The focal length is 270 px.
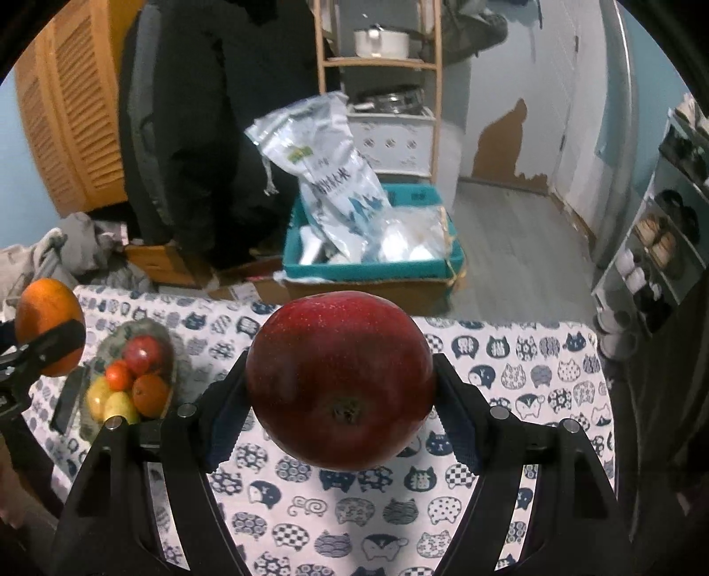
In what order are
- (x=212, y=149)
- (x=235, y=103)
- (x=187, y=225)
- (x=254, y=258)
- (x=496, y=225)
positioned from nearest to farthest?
(x=235, y=103) < (x=212, y=149) < (x=187, y=225) < (x=254, y=258) < (x=496, y=225)

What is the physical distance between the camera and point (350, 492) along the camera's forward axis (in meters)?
0.245

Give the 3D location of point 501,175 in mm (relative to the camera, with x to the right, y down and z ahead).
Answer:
(960, -674, 1351)

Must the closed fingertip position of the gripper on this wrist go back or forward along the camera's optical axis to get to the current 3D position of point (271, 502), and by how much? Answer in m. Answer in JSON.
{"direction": "forward", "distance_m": 0.102}

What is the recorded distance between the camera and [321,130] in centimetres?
49.4

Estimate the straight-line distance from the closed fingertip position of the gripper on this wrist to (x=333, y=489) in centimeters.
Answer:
22.7

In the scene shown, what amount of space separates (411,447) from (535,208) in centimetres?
155.6

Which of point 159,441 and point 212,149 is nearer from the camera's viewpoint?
point 159,441

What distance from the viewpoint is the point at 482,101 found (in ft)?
3.454

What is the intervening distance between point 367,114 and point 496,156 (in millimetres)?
1158

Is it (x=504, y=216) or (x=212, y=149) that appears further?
(x=504, y=216)

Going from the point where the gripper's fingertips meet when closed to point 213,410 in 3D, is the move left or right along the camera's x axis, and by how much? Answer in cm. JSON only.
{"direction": "left", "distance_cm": 4.2}

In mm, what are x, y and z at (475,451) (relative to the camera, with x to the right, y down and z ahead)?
(38, 47, 61)

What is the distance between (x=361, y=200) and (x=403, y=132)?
0.224 meters

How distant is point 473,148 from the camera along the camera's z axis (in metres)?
1.272

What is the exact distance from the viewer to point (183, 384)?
326mm

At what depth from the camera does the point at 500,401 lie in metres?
0.296

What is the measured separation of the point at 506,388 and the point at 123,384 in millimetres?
540

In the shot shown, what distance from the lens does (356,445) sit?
8.1 centimetres

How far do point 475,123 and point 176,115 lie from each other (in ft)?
4.626

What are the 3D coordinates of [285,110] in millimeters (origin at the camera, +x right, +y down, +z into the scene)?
(-106, -326, 421)

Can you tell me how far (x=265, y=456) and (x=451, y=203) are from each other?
1.140 m

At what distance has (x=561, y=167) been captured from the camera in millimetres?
1158

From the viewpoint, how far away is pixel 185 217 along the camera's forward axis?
53.3cm

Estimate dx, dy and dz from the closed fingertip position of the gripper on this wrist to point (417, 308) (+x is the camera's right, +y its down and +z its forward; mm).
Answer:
(166, 12, 467)

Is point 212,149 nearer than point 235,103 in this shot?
No

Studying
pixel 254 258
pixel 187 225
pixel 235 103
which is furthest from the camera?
pixel 254 258
